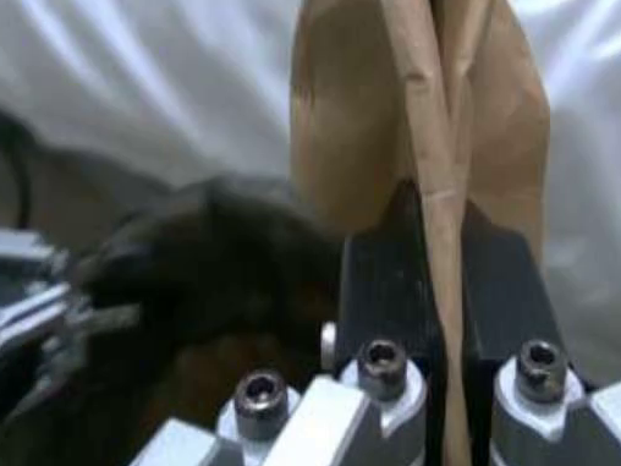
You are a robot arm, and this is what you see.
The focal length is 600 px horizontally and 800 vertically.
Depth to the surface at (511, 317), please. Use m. roughly 0.101 m
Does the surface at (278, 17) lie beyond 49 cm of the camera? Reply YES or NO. NO
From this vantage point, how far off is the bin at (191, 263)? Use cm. roughly 36.2 cm
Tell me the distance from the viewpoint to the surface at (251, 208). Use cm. roughly 32.8 cm
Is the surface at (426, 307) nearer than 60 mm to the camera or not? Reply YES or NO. NO
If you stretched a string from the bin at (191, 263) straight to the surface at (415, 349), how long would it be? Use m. roughly 0.280 m
